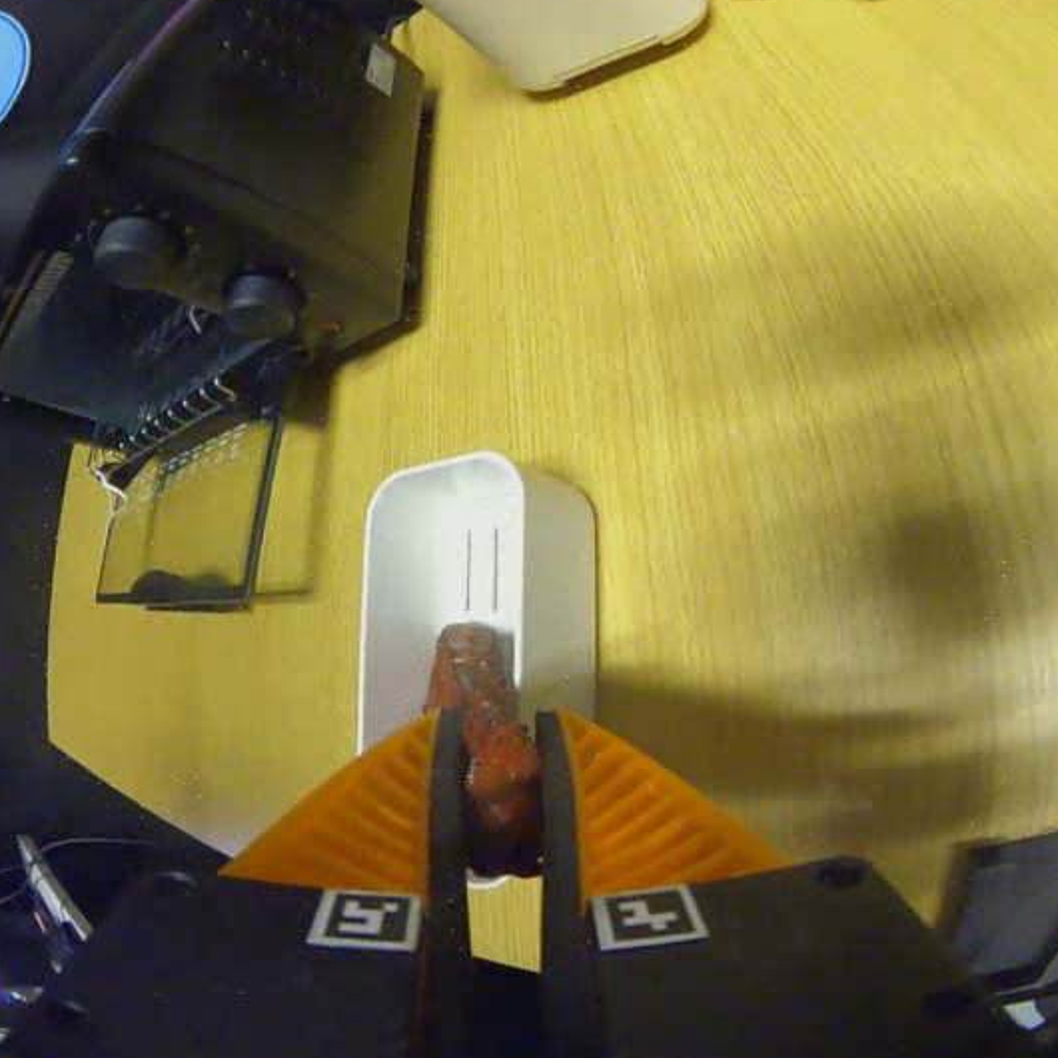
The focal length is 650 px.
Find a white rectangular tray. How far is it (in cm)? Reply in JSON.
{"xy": [537, 553], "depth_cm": 19.6}
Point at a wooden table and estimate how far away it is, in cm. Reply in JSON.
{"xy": [953, 314], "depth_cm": 16.4}
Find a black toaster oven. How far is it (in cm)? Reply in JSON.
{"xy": [254, 194], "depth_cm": 24.9}
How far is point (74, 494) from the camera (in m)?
0.746
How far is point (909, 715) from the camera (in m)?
0.148
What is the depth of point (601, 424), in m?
0.245
